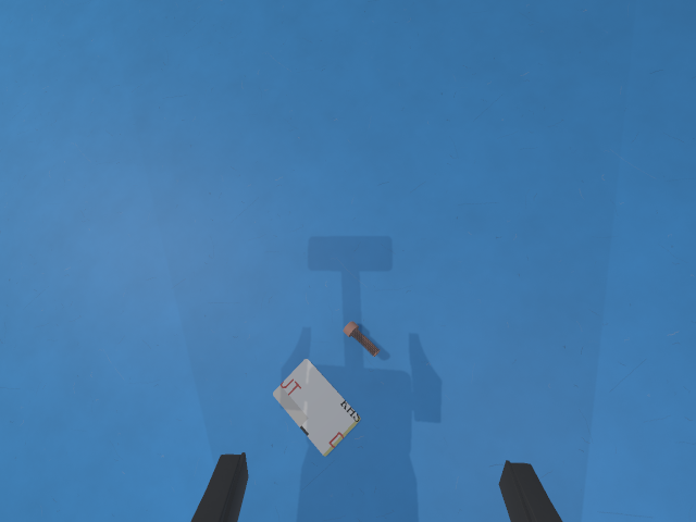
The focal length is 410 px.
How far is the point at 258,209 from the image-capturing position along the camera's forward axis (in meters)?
0.507

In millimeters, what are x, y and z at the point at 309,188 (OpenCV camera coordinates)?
(-46, -87, 499)

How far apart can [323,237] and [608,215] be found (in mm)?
298

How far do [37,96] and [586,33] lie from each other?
2.530 feet

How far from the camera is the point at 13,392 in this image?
0.522 m

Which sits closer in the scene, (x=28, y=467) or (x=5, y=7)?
(x=28, y=467)

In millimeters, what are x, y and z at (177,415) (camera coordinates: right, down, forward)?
(-192, 174, 466)

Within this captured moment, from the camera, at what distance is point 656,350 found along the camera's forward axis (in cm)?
37.9

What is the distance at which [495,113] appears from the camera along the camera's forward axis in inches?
18.48

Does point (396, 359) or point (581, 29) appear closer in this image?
point (396, 359)

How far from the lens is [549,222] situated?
1.403 feet

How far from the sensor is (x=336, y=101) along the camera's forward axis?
1.705 feet

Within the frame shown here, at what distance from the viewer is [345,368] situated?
438 mm

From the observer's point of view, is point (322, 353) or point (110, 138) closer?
point (322, 353)

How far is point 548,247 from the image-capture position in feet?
1.384

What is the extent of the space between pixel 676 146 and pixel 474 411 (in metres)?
0.336

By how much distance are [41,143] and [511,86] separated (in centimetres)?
65.8
